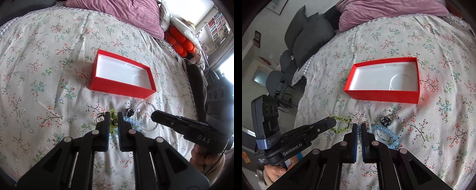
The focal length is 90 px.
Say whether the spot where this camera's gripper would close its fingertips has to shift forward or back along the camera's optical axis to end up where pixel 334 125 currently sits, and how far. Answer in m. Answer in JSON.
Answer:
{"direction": "forward", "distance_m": 0.032}

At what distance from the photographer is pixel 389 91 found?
0.162 metres

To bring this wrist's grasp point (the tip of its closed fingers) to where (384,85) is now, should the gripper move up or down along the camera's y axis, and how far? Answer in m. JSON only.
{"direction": "up", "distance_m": 0.075}

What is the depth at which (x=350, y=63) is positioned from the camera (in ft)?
1.104

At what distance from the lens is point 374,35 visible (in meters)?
0.295

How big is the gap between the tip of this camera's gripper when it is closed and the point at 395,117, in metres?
0.099

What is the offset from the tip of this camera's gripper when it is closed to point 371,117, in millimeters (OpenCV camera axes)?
(30, 0, 92)

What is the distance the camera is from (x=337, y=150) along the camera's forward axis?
68mm

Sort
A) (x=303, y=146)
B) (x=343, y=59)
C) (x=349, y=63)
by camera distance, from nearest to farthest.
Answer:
(x=303, y=146)
(x=349, y=63)
(x=343, y=59)

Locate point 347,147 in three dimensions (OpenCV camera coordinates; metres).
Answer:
(-0.011, 0.041, 0.074)

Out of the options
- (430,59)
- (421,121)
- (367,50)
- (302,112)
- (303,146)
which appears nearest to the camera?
(303,146)

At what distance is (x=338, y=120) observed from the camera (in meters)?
0.274

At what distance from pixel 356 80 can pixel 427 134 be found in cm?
22.2

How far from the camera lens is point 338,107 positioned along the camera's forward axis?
0.289 metres

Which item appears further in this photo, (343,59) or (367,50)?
(343,59)

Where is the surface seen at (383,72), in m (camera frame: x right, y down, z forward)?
(0.059, -0.076, 0.210)

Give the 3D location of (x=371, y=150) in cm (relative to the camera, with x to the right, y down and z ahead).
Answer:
(1.1, 4.4, 7.4)

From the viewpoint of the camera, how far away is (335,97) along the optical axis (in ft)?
1.027

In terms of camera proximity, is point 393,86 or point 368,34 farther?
point 368,34

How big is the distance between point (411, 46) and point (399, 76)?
152 mm

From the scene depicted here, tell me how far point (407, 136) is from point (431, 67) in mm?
192

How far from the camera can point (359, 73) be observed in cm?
24.8

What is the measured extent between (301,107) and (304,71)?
409 mm

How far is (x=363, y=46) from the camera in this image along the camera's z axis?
32.2 cm

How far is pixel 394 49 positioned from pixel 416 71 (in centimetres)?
14.2

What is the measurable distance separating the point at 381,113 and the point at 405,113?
59 mm

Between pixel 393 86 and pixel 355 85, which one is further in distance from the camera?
pixel 355 85
